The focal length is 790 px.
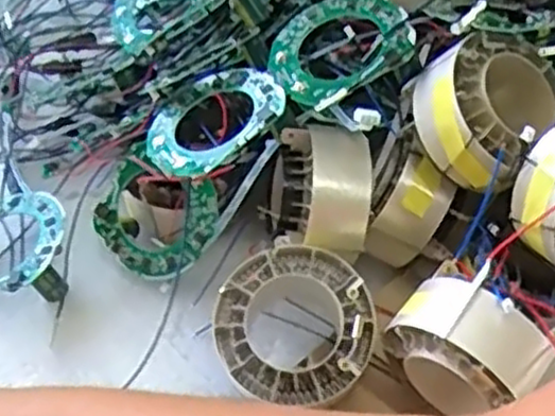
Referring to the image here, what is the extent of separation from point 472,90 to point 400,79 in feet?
0.136

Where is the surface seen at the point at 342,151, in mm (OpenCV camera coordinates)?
(29, -25, 352)

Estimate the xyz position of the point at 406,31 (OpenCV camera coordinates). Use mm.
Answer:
(57, -78, 347)

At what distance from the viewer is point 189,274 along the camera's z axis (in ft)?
1.241

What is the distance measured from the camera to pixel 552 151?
32.1 cm

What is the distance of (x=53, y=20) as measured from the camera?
0.546 meters

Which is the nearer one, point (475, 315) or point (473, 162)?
point (475, 315)

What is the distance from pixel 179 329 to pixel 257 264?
65 millimetres

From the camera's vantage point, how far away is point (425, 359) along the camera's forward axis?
311mm

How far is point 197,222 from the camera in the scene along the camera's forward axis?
37.1 centimetres

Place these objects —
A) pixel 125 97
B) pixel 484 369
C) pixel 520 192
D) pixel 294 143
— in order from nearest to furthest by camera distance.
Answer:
pixel 484 369
pixel 520 192
pixel 294 143
pixel 125 97

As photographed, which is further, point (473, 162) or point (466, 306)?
point (473, 162)

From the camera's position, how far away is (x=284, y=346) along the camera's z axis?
368mm

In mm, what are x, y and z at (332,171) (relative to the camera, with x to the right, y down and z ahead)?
(24, -16, 340)

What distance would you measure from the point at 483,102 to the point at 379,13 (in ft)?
0.229

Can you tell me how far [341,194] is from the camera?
1.113ft

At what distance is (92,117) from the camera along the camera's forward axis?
17.06 inches

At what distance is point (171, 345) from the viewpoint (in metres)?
0.366

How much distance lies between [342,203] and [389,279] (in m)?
0.065

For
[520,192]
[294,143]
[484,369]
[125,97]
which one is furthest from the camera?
[125,97]

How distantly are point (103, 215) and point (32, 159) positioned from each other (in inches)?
3.17

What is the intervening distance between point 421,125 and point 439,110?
0.53 inches

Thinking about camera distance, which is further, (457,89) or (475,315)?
(457,89)
